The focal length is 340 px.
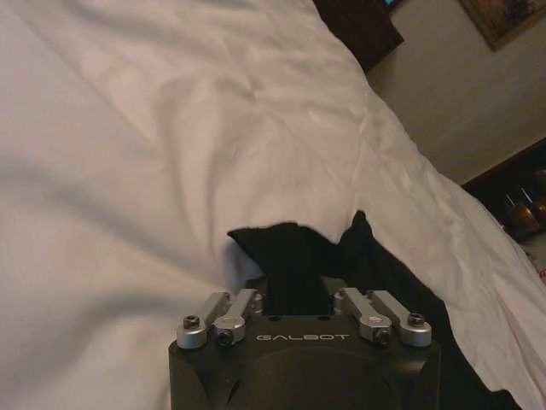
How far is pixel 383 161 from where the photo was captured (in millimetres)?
740

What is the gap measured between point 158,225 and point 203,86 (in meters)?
0.162

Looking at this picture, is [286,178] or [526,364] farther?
[526,364]

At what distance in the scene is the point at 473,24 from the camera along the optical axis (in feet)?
9.297

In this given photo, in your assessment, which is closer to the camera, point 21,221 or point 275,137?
point 21,221

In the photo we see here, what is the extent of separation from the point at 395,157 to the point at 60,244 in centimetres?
81.8

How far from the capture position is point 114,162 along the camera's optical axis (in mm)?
182

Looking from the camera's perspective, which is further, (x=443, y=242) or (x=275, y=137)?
(x=443, y=242)

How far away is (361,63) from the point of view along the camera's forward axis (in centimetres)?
269.7

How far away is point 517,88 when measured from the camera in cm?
298.0

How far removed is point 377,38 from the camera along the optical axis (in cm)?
261.3

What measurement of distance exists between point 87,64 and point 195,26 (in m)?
0.194

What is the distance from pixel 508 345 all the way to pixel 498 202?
2970mm

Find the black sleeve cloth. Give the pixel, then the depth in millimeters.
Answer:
(265, 242), 215 millimeters

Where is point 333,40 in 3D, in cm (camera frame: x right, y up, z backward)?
(21.2, 60.2, -120.3)

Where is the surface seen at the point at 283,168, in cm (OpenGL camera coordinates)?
(0.8, 3.8, -31.8)

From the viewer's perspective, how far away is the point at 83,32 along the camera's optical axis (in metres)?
0.223

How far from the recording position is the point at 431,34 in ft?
9.623
